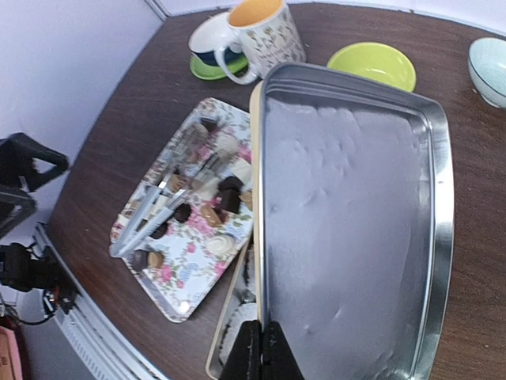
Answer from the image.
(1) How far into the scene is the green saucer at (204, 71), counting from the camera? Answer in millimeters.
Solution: It's about 457 millimeters away.
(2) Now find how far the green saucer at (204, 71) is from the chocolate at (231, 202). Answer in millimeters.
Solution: About 271 millimeters.
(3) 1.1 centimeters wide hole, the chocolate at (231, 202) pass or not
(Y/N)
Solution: N.
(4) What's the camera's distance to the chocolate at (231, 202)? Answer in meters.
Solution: 0.333 meters from the camera.
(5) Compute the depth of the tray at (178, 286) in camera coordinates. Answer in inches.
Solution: Its depth is about 13.5 inches.
